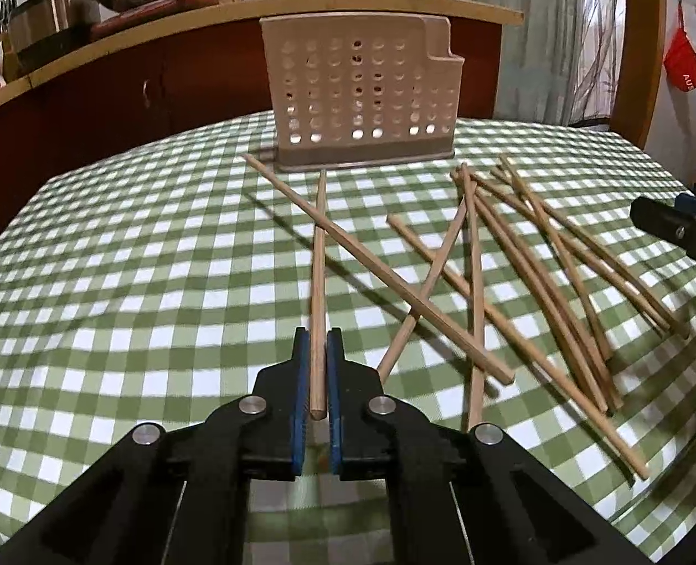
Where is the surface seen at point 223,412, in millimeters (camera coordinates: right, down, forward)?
(-30, 32, 76)

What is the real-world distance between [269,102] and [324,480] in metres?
0.674

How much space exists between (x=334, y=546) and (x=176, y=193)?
0.306 meters

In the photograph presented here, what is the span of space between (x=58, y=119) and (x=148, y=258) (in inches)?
27.32

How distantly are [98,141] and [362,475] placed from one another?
85.0 centimetres

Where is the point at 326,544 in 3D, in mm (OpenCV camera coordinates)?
(-6, 102, 103)

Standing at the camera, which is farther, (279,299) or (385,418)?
(279,299)

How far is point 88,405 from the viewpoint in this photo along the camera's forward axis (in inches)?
5.31

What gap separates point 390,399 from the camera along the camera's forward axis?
0.085m

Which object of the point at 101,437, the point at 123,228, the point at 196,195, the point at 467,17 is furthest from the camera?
the point at 467,17

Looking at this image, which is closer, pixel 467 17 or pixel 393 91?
pixel 393 91

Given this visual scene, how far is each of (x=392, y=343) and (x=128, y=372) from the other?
0.467 feet

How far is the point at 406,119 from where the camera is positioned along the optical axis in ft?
0.947

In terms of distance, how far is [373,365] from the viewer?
16.3cm

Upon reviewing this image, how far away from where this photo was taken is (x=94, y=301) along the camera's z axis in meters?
0.188

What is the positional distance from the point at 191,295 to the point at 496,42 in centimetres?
77.0

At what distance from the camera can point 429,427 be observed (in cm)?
7.5

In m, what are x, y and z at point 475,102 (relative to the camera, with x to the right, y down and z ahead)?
(0.300, -0.400, 0.662)

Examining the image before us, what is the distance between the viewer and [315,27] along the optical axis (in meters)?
0.213

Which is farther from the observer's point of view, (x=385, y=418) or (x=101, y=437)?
(x=101, y=437)

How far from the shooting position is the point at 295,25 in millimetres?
210

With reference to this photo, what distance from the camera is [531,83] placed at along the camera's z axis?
4.436ft

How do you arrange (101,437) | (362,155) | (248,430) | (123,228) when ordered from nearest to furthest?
(248,430) → (101,437) → (123,228) → (362,155)
